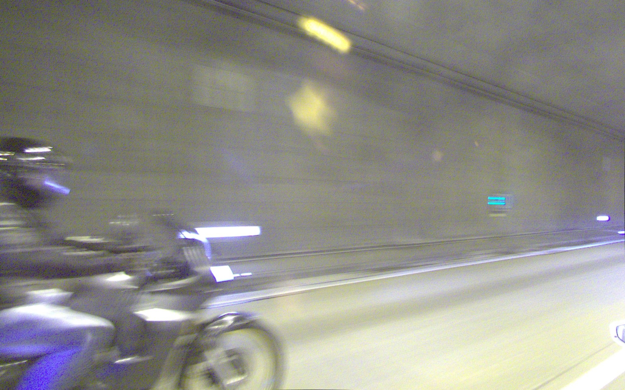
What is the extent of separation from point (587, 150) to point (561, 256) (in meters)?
10.7

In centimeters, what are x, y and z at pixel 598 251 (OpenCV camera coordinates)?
(847, 154, 957)

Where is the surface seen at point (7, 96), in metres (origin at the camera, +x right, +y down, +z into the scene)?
(-4.39, -1.39, 4.58)

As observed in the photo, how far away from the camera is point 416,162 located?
30.0 ft

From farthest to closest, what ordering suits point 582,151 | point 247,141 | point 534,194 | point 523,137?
point 582,151, point 534,194, point 523,137, point 247,141

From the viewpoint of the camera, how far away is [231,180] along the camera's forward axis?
6.35m

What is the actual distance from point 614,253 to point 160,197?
11.8 metres

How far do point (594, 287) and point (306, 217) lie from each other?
5.43 m

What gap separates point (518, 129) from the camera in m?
12.0

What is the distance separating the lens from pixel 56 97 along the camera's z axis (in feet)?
16.0

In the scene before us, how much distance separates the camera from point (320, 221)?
7.52 metres

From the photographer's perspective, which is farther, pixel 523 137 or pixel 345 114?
pixel 523 137

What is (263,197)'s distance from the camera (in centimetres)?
675

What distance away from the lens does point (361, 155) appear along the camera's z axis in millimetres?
8035

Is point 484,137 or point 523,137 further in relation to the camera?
point 523,137

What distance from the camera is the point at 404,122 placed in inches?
346

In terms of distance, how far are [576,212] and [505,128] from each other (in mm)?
7406

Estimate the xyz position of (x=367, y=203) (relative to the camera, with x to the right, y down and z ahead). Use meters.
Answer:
(1.35, 0.15, 8.23)

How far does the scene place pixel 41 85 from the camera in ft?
15.7

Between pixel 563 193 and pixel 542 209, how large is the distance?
6.64 ft

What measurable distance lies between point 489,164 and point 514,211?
2.52m

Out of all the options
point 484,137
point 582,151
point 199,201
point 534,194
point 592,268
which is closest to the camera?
point 199,201
